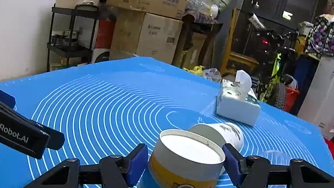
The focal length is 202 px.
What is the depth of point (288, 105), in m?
1.93
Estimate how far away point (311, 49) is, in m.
1.70
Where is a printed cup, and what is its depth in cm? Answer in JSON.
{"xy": [183, 175], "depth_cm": 10.7}
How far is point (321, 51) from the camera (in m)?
1.63
